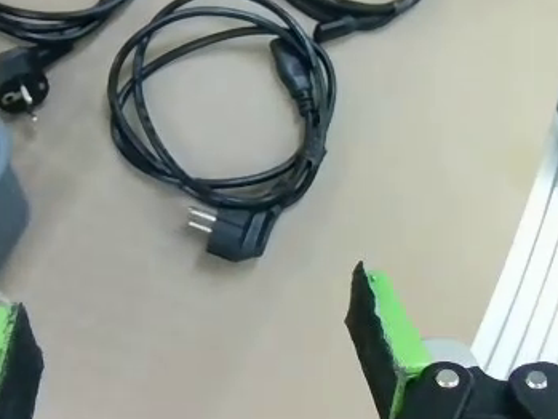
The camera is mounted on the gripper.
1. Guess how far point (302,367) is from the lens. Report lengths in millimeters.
377
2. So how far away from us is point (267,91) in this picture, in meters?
0.410
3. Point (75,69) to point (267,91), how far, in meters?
0.138
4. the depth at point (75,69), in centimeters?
38.0
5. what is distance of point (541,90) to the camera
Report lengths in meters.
0.474
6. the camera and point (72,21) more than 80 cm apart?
No.
